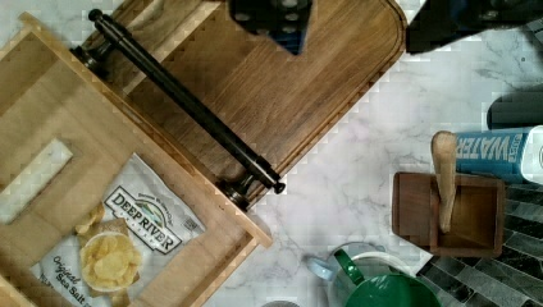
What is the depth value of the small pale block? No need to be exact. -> Approximately 18 inches.
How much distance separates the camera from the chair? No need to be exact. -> I don't see a chair.
